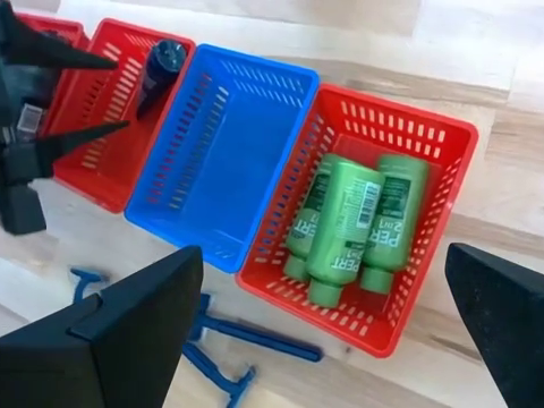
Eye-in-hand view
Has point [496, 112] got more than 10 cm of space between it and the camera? Yes.
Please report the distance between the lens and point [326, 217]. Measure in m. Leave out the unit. 0.25
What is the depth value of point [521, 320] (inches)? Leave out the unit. 3
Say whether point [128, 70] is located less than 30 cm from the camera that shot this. No.
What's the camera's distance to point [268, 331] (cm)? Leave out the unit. 30
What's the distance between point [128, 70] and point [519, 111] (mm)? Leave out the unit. 342
